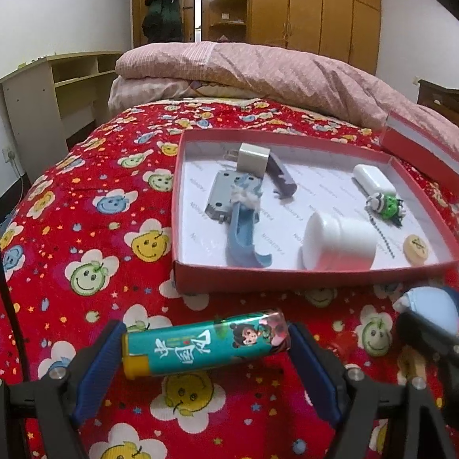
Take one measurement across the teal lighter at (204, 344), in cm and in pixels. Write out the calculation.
Real size ≈ 2.2 cm
Opposite edges: (201, 322), (209, 368)
Size in pixels = √((209 − 201)² + (368 − 322)²) = 47 px
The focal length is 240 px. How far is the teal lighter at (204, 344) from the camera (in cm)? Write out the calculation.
Depth = focal length × real size ÷ size in pixels = 240 × 2.2 ÷ 47 = 11.2 cm
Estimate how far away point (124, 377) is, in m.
0.120
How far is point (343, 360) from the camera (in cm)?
12.6
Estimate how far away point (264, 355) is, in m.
0.108
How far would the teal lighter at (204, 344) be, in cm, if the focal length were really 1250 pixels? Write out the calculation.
Depth = focal length × real size ÷ size in pixels = 1250 × 2.2 ÷ 47 = 58.5 cm
